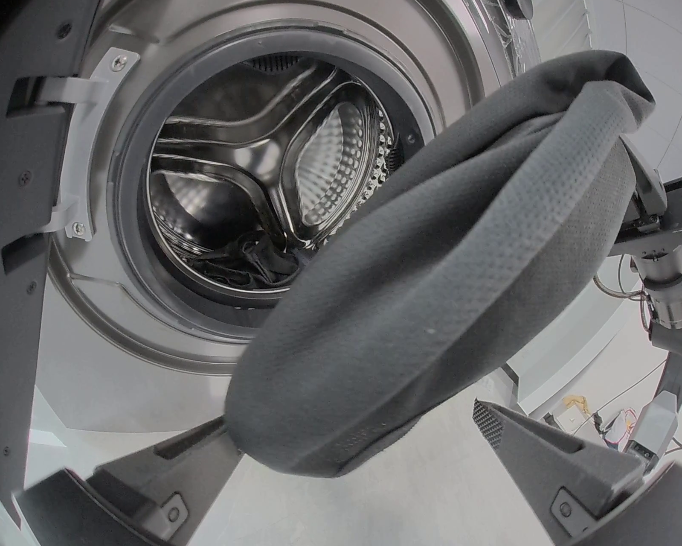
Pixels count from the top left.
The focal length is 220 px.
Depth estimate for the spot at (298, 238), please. around 56.4 cm
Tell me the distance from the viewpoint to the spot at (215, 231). around 45.7 cm
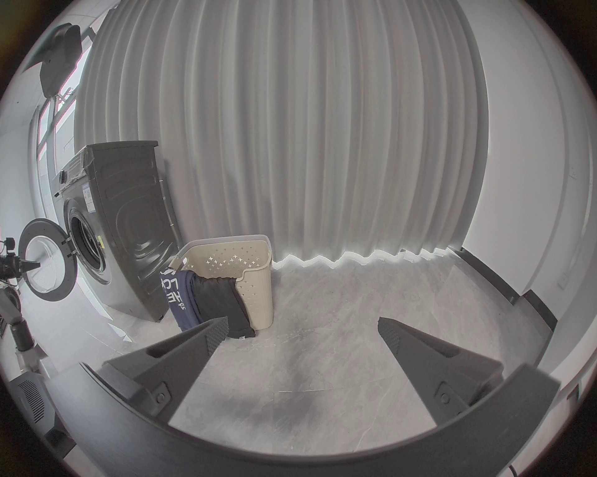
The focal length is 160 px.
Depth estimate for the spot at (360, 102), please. around 67.7 cm
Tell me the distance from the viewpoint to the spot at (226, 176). around 88.3 cm
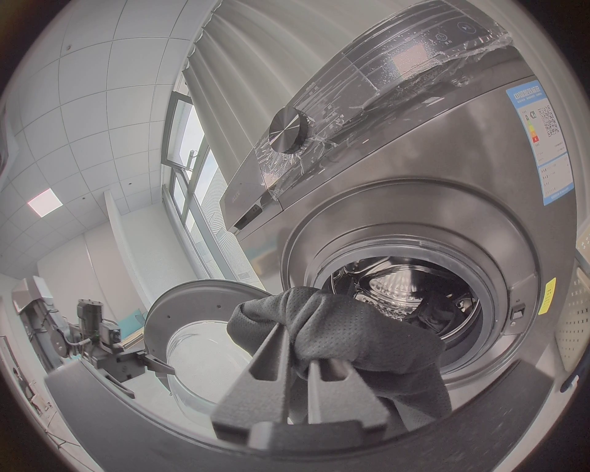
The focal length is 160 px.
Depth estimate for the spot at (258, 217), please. around 29.9 cm
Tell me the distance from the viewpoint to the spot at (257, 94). around 72.1 cm
